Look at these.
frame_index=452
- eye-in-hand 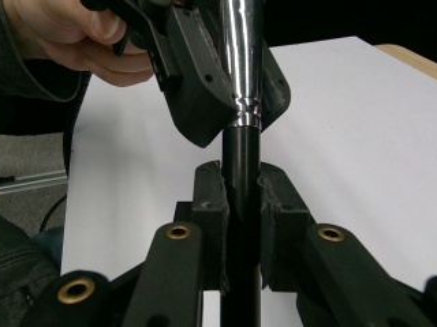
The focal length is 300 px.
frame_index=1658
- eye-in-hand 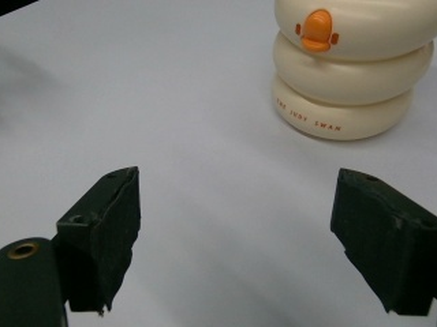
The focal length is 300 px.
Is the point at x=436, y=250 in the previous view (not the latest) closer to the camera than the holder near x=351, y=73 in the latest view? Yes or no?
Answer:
no
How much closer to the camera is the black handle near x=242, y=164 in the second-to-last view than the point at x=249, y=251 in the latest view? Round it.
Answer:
3in
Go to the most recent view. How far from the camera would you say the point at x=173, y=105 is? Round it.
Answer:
roughly 11in
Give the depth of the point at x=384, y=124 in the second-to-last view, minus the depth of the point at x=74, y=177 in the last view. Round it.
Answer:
5in
